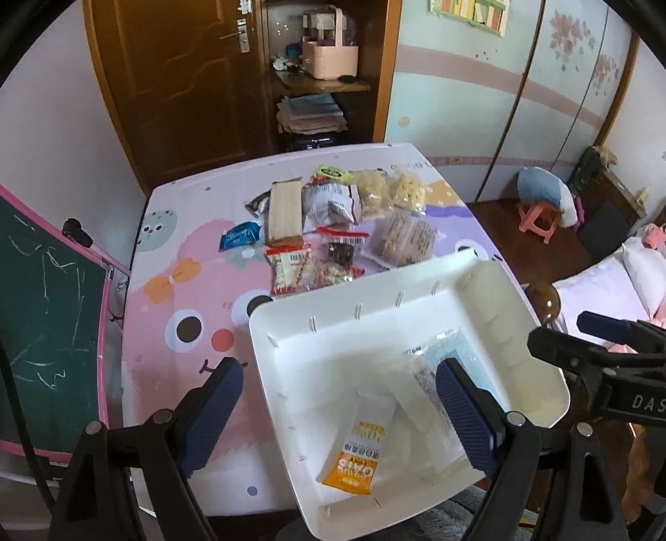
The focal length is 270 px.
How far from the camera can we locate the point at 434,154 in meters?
1.166

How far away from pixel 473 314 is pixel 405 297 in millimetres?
113

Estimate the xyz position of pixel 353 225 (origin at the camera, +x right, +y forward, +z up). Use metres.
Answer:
(0.035, 0.462, 0.078)

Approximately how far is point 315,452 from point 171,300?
0.306 meters

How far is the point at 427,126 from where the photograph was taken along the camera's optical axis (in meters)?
1.020

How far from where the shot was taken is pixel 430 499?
17.4cm

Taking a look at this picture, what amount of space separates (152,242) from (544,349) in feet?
1.904

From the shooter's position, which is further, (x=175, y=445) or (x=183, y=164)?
(x=183, y=164)

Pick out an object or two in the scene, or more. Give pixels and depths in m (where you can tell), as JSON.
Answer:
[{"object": "green chalkboard", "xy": [32, 299]}, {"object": "table", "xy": [174, 299], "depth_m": 0.375}, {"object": "white tray", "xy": [338, 325], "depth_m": 0.352}, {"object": "orange-and-white snack packet", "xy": [360, 454], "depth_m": 0.244}, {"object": "brown door", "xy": [174, 77]}, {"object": "pink stool", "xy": [542, 219], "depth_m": 1.409}]

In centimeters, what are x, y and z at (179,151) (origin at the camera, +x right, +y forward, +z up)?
(-89.8, 131.4, 71.4)

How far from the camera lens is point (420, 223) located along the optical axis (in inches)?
16.05

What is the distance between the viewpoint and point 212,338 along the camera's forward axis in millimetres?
342

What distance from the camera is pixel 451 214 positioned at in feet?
1.613

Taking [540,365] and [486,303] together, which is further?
[486,303]

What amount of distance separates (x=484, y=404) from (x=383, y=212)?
17.33 inches

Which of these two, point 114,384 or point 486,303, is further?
point 114,384

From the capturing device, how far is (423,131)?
104.0 centimetres

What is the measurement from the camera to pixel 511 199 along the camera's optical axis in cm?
164.7
